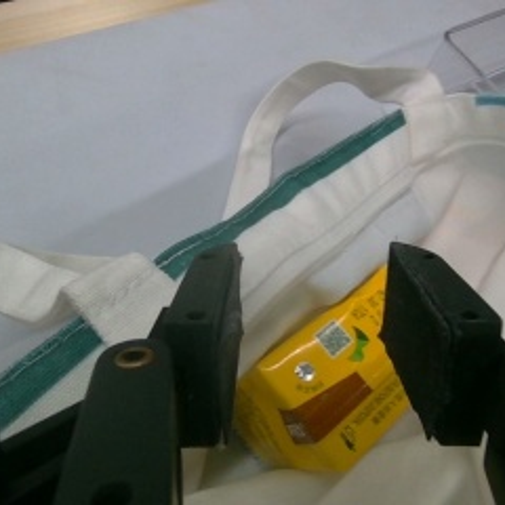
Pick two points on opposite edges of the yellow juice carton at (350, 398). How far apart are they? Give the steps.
True size ≈ 4.2 cm
Opposite edges: (298, 331), (380, 437)
Size in the image = √((380 − 298)² + (437 − 331)²) = 134 px
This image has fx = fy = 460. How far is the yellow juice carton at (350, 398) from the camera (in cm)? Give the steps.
Depth = focal length × true size ÷ size in the image = 460 × 4.2 ÷ 134 = 14.4 cm
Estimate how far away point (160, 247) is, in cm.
27.4
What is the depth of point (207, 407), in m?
0.075
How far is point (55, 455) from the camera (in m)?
0.065
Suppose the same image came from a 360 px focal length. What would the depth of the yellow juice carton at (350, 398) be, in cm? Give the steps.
Depth = focal length × true size ÷ size in the image = 360 × 4.2 ÷ 134 = 11.3 cm
